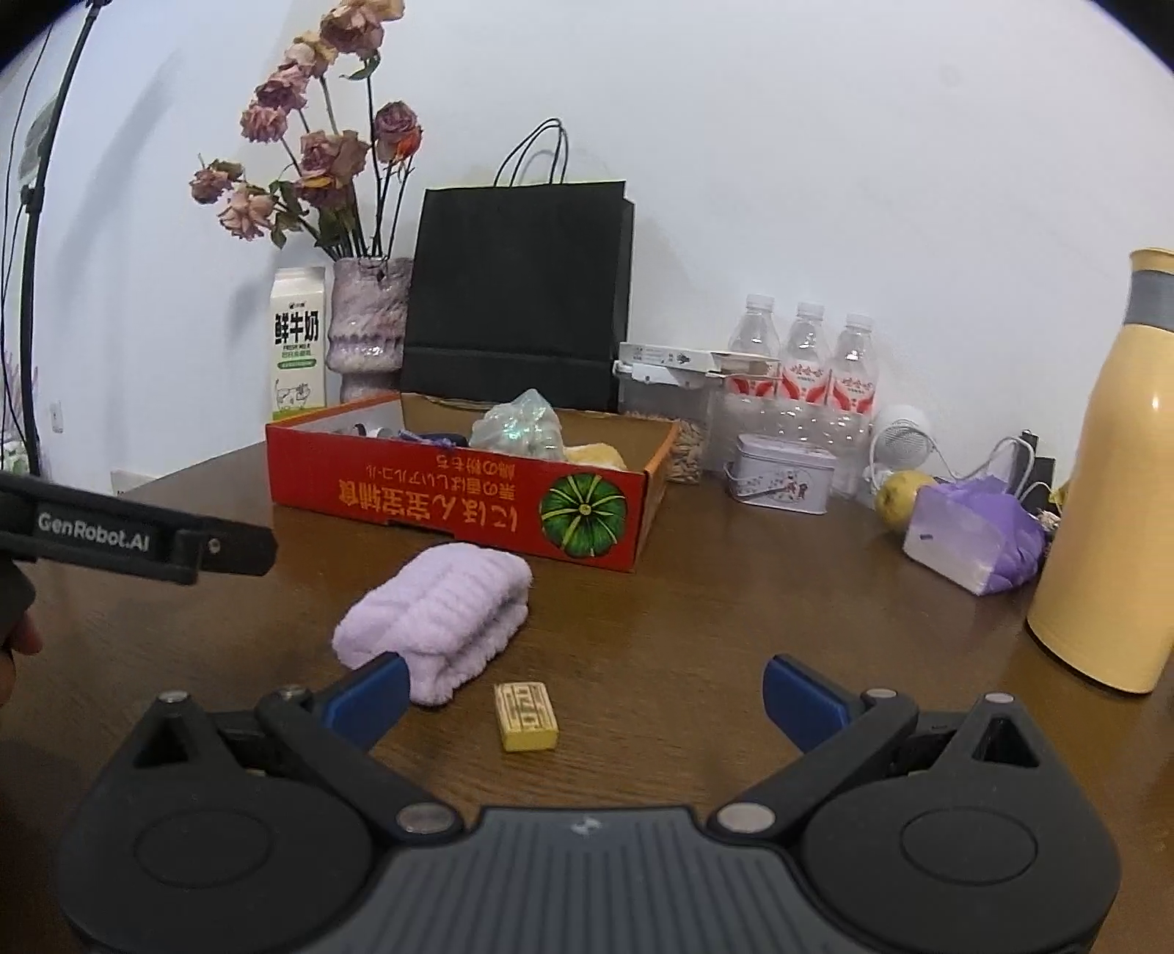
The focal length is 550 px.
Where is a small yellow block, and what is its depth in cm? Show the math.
Pixel: (525, 716)
Opposite edges: (496, 720), (555, 713)
Apparent span = sqrt((555 - 496)^2 + (720 - 713)^2) = 59 px
Physical span ≈ 2.3 cm
Distance from the camera = focal length * physical span / apparent span = 550 * 2.3 / 59 = 21.4 cm
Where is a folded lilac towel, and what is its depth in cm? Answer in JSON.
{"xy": [434, 616], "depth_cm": 21.8}
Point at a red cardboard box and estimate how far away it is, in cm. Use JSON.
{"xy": [456, 492], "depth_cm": 36.9}
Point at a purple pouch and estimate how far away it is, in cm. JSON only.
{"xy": [968, 539], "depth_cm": 37.4}
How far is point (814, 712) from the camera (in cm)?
10.3
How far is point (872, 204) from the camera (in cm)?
51.5
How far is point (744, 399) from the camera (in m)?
0.586
